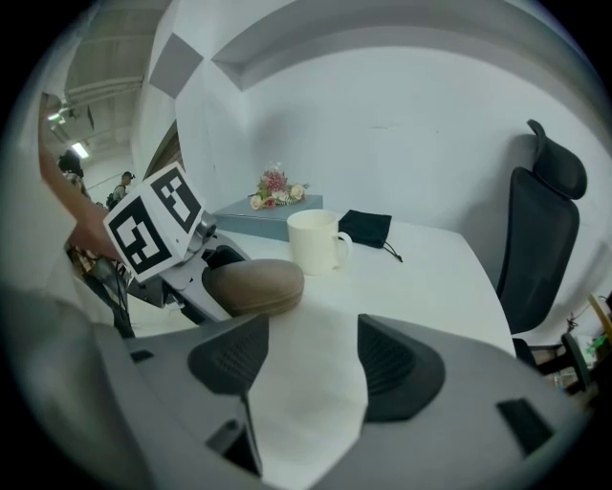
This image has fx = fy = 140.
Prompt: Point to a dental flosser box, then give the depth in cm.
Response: I can't spot any dental flosser box.

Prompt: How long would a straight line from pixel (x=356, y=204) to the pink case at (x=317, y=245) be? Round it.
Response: No pink case in view, so I can't say.

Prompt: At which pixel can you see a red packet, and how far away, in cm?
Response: This photo doesn't show any red packet.

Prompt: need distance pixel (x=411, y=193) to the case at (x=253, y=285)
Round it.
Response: 51 cm

